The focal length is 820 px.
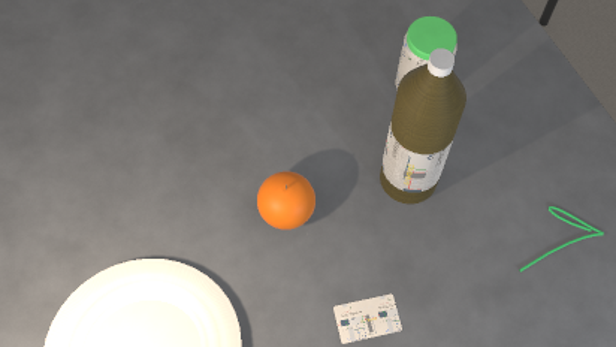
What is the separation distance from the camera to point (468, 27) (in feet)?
4.46

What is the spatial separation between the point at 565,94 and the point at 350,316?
1.687 ft

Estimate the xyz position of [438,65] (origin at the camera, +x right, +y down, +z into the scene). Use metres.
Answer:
(0.153, -0.127, 0.946)

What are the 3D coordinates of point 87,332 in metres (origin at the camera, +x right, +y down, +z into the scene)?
(-0.290, 0.210, 1.108)

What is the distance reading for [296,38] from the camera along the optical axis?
134.0cm

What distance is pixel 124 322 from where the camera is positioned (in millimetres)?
1118

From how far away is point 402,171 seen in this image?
3.692ft

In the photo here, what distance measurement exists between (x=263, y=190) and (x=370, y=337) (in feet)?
0.81

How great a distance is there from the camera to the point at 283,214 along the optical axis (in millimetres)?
1128

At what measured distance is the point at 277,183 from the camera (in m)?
1.14

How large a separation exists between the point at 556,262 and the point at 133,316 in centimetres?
60.0

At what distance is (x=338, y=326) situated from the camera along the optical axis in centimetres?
112.1

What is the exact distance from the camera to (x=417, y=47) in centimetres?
117.2

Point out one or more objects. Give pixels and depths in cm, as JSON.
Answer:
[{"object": "bottle", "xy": [422, 129], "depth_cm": 101.4}, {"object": "card", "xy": [367, 319], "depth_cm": 112.6}]
